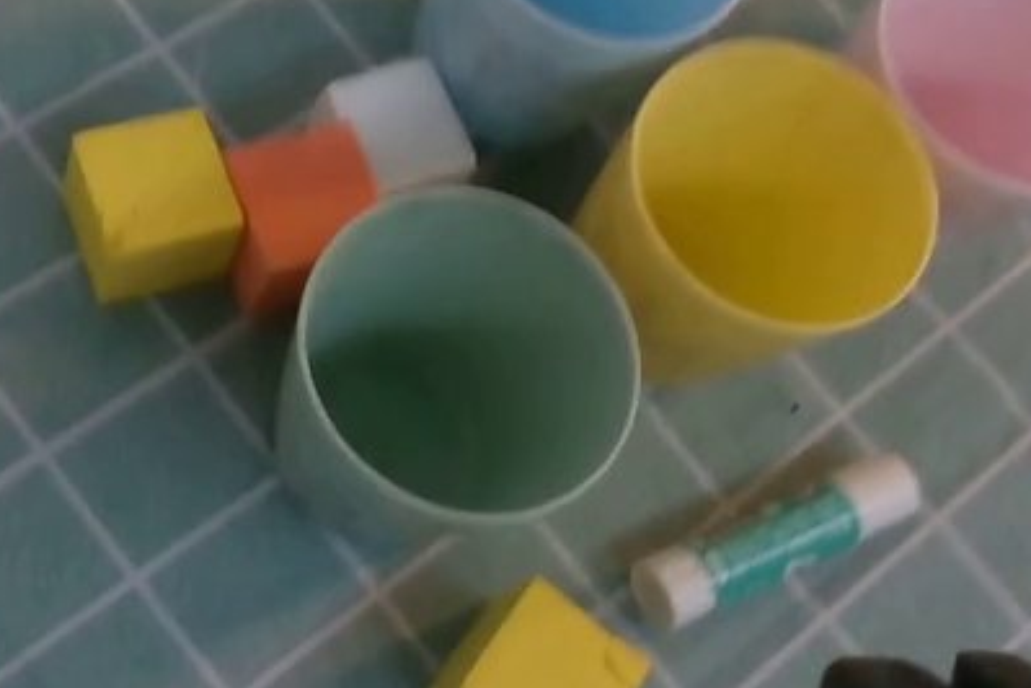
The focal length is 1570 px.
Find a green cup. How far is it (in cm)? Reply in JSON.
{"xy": [458, 391], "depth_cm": 41.0}
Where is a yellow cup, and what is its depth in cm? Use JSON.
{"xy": [763, 205], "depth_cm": 42.3}
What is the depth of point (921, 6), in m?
0.431
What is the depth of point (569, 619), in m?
0.373
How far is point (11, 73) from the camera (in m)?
0.428
